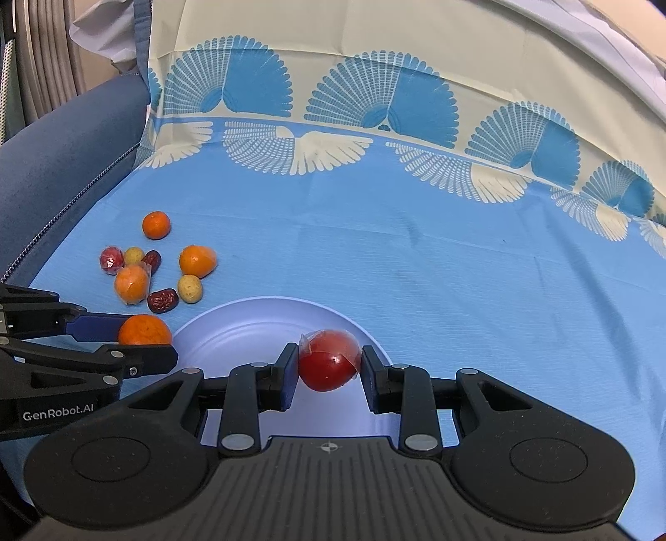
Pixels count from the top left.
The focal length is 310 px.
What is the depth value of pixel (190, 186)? Close to 42.4 cm.
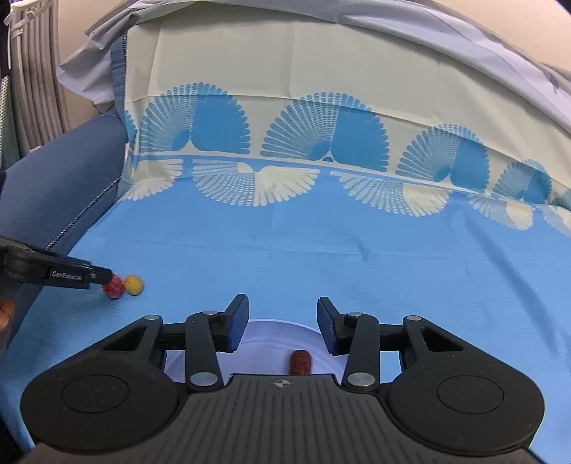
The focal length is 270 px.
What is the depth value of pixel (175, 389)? Close to 5.1 cm.
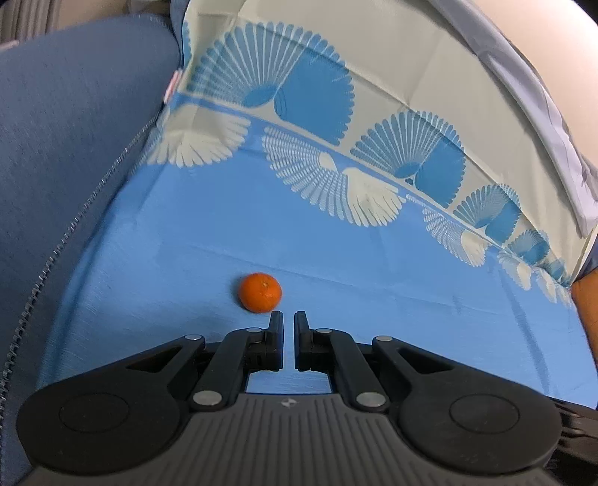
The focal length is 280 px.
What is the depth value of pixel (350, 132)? Close to 43.5 cm.
